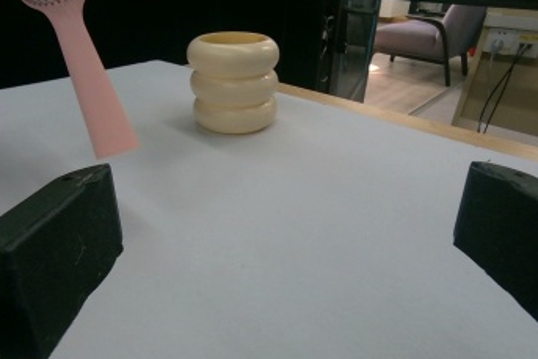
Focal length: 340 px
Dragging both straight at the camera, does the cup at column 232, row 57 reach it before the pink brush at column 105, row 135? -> No.
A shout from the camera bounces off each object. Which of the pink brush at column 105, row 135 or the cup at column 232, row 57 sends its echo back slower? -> The cup.
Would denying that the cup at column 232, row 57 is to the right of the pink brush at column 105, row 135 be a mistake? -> Yes.
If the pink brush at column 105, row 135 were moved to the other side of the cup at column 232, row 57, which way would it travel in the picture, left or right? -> Right.
